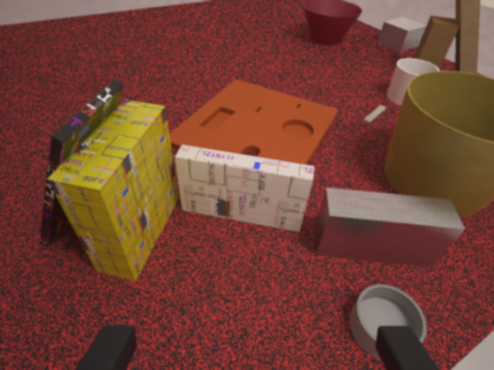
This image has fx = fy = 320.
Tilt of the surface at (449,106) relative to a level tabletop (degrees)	84
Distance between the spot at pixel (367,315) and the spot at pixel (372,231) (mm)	77
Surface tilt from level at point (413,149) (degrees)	84
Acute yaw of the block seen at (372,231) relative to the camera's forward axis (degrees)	87
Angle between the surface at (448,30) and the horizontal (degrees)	89
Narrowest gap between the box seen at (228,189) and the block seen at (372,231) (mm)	16
